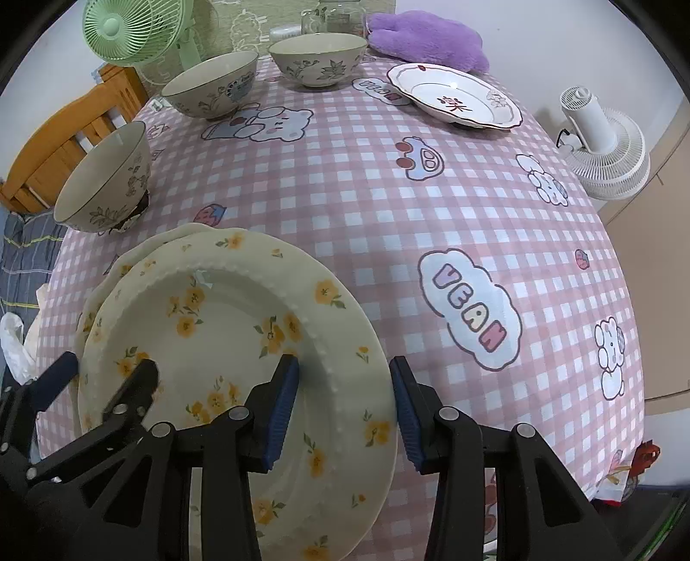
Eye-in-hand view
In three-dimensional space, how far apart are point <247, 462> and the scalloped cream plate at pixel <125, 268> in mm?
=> 169 millimetres
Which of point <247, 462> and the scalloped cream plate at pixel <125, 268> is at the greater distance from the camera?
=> the scalloped cream plate at pixel <125, 268>
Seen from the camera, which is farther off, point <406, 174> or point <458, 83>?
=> point <458, 83>
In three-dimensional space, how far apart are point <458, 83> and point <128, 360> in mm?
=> 488 millimetres
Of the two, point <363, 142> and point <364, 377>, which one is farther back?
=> point <363, 142>
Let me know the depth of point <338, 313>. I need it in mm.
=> 117 millimetres
